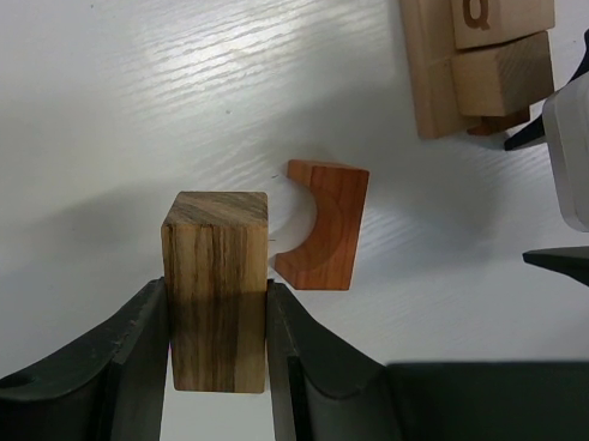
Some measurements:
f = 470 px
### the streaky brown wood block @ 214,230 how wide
Just about 2.8 cm.

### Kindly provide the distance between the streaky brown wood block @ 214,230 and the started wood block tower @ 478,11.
Estimated: 17.5 cm.

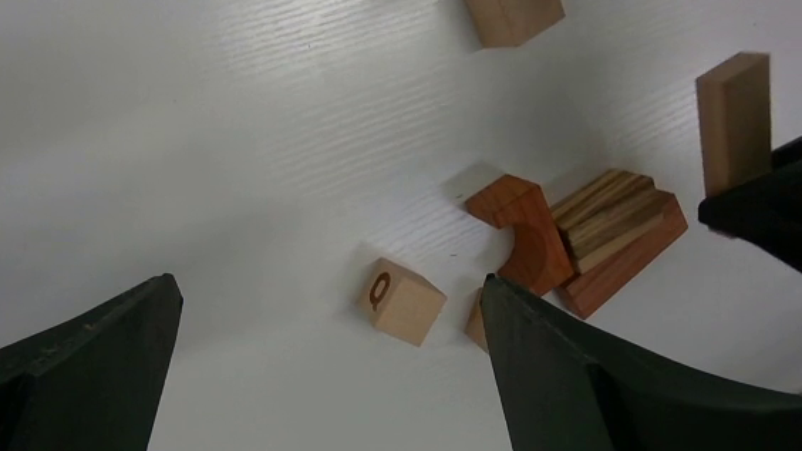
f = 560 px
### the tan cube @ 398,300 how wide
Just about 4.0 cm.

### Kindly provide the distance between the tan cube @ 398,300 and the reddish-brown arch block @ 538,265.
Estimated: 8.3 cm.

